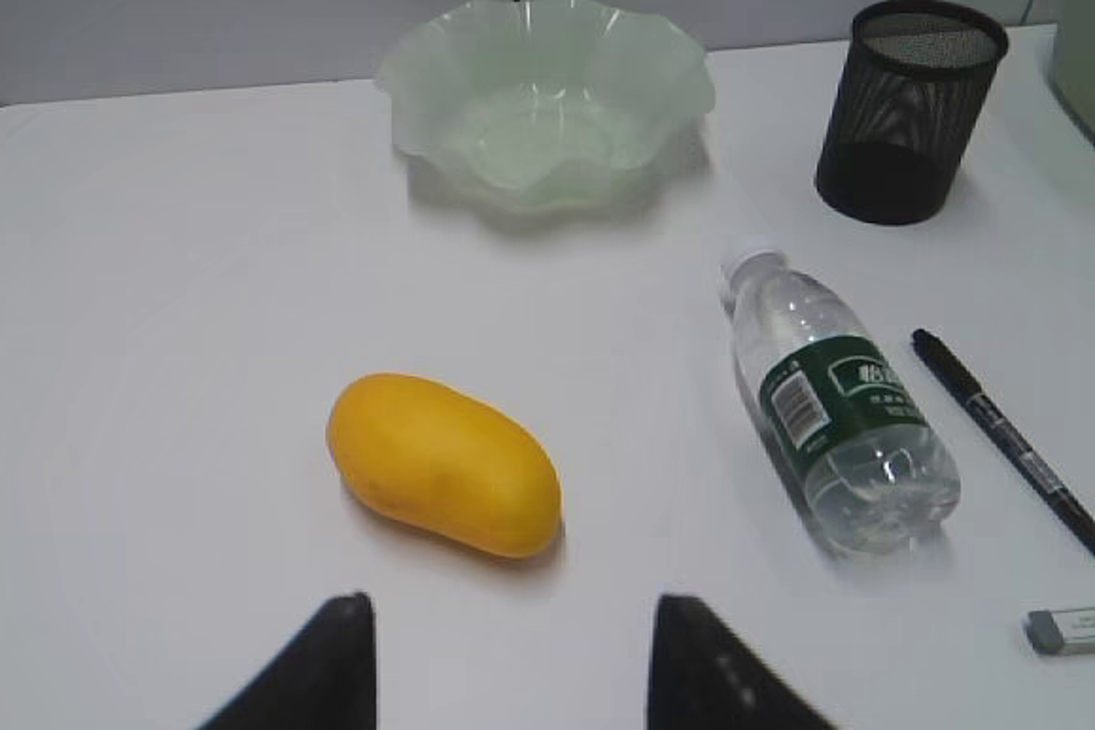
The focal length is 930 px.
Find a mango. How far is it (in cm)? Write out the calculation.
Position in the image: (445, 462)
Opposite edges: (329, 418), (561, 509)
Size in the image = √((561 − 329)² + (509 − 418)²) = 249 px
Physical size ≈ 11.4 cm
Distance = focal length × physical size / size in the image = 930 × 11.4 / 249 = 42.6 cm
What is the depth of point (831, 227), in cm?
56.2
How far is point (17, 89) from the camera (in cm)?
66.9
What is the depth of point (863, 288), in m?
0.526
